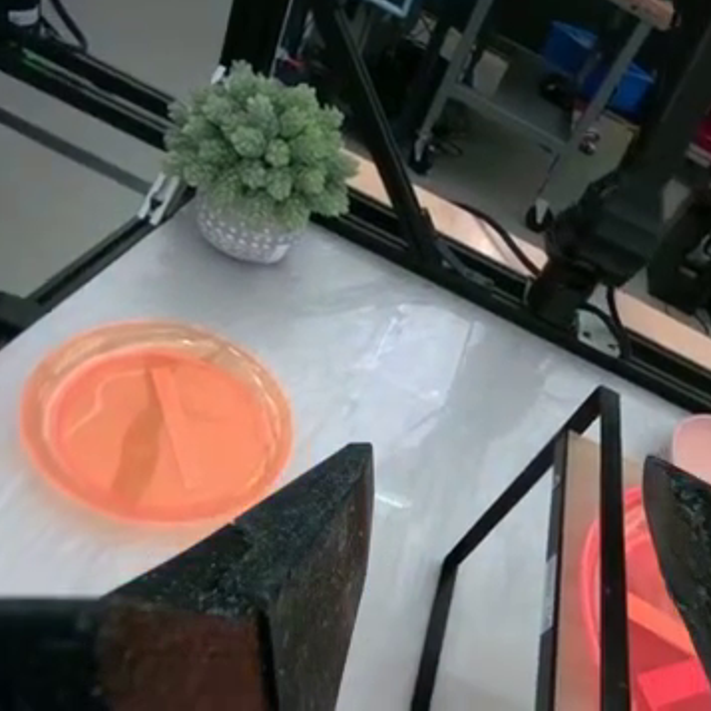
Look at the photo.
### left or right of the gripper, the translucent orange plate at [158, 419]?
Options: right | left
left

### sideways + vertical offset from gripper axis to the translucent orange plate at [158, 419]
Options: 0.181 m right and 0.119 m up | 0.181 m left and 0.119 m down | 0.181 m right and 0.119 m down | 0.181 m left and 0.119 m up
0.181 m left and 0.119 m down

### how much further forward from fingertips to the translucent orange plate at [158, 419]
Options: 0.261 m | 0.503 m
0.261 m

